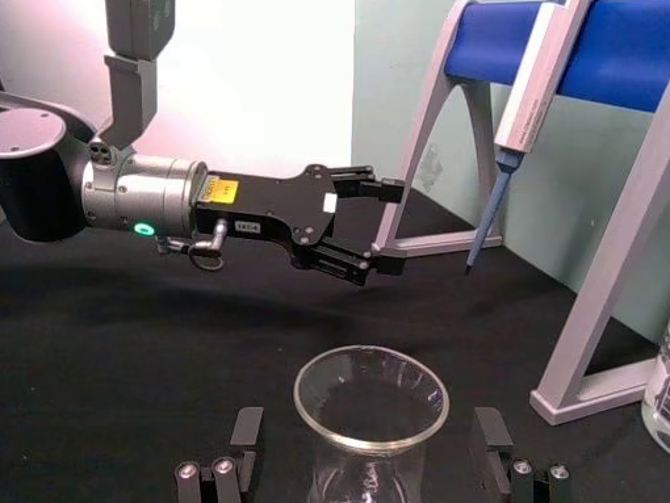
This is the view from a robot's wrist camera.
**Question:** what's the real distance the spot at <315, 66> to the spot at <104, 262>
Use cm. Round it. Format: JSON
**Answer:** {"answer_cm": 65}

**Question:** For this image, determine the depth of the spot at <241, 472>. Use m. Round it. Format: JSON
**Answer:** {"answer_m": 0.14}

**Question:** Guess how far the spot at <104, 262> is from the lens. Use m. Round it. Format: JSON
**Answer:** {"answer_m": 0.58}

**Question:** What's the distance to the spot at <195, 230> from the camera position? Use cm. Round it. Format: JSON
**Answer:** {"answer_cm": 37}

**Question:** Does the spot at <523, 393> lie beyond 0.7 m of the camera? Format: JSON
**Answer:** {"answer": false}

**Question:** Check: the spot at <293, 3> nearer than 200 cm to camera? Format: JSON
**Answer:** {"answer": true}

